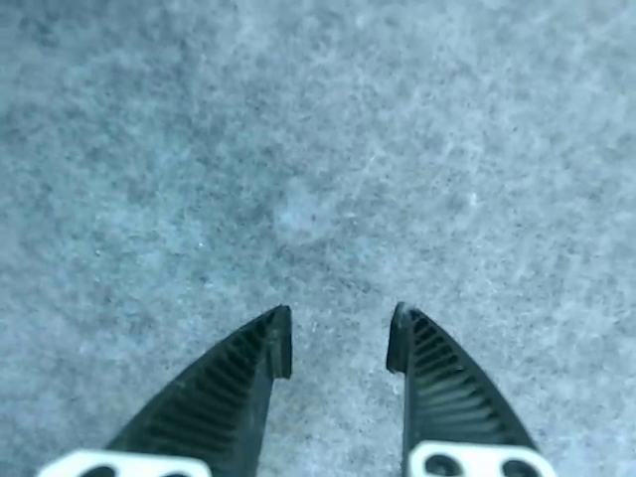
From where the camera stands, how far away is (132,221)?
130 millimetres

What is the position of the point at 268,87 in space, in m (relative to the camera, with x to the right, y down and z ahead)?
(-0.017, -0.043, 0.127)

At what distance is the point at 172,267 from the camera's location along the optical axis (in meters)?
0.132

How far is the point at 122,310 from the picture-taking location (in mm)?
133

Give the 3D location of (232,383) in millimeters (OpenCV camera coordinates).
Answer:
(-21, 30, 95)

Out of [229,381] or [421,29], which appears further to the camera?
[421,29]

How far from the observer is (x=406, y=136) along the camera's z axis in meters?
0.129

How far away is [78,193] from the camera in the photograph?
0.129m

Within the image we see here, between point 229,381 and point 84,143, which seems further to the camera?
point 84,143

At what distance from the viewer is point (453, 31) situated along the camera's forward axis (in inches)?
5.01

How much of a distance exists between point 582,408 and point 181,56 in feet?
0.533

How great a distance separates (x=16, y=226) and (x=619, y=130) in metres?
0.178

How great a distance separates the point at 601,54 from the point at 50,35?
0.156 m

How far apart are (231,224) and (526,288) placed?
92mm

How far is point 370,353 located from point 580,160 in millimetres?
85

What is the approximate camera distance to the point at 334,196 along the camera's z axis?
131 mm

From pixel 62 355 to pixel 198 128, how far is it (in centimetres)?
7.9

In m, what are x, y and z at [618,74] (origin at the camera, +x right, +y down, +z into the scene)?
(0.084, -0.048, 0.131)

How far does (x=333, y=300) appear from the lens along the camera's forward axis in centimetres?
13.6

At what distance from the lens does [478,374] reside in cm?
9.6
